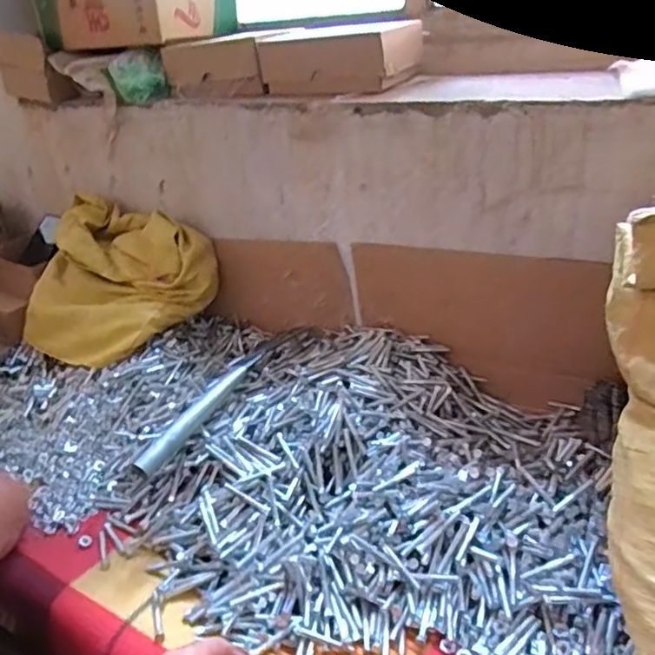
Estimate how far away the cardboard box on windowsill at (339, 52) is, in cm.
77.7
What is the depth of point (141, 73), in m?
0.84
